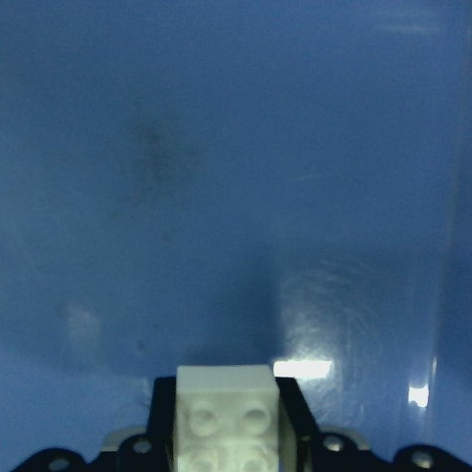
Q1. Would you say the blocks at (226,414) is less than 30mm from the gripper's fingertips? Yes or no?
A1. Yes.

